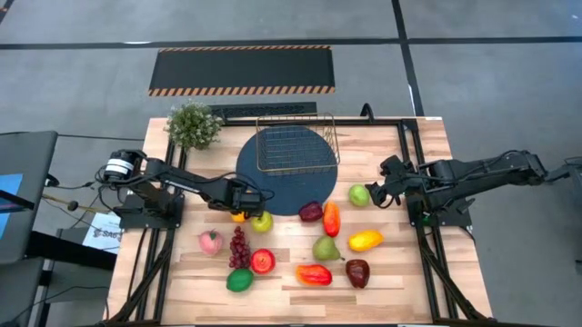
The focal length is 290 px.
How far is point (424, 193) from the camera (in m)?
0.763
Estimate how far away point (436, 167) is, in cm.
72.2
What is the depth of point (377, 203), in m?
0.827
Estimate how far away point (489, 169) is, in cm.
70.5
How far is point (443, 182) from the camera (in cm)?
70.3
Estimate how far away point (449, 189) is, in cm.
70.6
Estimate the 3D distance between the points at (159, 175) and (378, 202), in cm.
58.1
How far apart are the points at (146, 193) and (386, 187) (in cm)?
68.2
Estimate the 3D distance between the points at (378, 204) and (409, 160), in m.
0.178
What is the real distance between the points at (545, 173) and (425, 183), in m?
0.314
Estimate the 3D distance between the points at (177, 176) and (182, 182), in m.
0.017
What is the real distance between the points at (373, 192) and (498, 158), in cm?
31.4
